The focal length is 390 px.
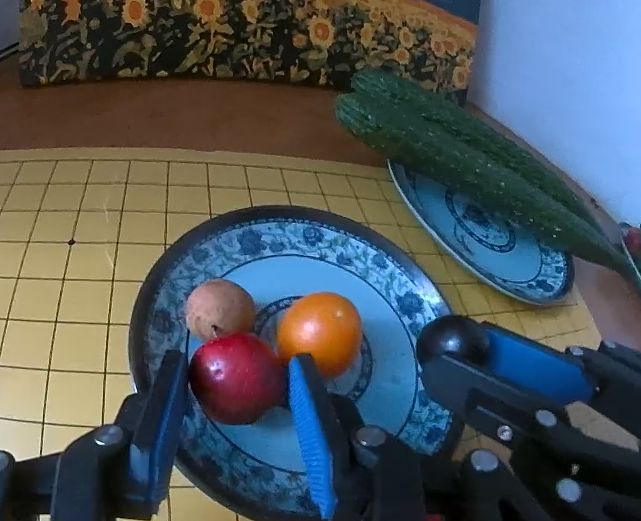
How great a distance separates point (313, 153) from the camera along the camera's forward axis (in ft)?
0.880

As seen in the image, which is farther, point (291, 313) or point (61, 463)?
point (291, 313)

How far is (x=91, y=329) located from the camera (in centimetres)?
13.4

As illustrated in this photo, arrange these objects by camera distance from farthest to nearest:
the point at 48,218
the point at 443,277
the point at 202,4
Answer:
1. the point at 202,4
2. the point at 443,277
3. the point at 48,218

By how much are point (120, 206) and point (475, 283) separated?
215 millimetres

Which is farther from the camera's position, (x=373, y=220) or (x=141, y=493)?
(x=373, y=220)

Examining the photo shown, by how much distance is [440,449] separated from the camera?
5.47 inches

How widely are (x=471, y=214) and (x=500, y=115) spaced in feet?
1.062

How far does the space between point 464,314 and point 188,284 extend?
15.3 cm

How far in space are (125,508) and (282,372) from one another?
6.8cm

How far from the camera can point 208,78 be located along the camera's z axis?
30.5 centimetres

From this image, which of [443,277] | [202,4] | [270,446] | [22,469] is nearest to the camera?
[22,469]

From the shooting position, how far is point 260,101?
0.991ft

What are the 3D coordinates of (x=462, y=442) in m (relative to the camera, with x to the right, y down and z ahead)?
(0.071, 0.084, 0.159)

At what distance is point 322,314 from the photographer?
13.3cm

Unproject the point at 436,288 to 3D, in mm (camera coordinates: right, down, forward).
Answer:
(60, 14, 191)

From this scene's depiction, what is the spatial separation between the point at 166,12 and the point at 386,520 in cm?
34.8

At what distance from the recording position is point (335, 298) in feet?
0.454

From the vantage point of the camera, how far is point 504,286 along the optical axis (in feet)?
0.710

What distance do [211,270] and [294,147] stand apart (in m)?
0.137

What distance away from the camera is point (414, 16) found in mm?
351

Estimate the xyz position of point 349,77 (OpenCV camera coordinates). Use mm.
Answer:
(37, -184, 360)

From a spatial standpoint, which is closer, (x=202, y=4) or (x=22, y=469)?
(x=22, y=469)
